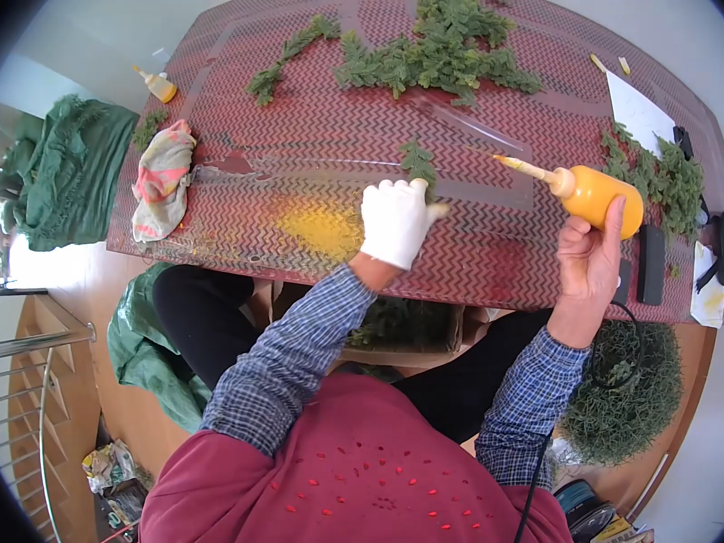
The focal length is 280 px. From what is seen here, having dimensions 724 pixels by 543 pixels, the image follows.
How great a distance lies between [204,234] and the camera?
0.47m

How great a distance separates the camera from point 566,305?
229 mm

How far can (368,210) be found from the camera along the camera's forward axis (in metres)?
0.35

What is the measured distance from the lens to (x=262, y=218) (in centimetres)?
45.3

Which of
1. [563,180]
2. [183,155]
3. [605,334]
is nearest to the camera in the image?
[563,180]

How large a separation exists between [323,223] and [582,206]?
0.36 metres

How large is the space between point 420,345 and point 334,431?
385mm

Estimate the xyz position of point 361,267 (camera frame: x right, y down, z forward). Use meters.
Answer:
(-0.001, -0.005, 0.337)

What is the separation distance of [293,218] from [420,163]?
0.22 metres

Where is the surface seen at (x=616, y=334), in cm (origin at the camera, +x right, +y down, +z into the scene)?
(81.6, 20.8, 60.1)

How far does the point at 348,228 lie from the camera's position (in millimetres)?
427

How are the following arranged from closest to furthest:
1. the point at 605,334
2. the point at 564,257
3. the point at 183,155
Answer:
the point at 564,257 → the point at 183,155 → the point at 605,334

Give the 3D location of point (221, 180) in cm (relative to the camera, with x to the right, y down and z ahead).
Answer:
(-27.8, -17.7, 47.6)

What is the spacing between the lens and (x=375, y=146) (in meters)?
0.43

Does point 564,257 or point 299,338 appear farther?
point 299,338

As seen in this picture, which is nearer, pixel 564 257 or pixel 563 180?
pixel 563 180

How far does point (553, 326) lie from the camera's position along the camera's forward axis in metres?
0.24

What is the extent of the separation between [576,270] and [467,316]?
50.1 cm

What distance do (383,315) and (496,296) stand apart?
0.30 metres

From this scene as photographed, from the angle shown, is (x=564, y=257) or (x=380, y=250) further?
(x=380, y=250)

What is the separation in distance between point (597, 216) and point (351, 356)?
0.58 meters

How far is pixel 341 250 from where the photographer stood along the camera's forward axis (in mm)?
428

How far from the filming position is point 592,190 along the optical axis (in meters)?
0.19
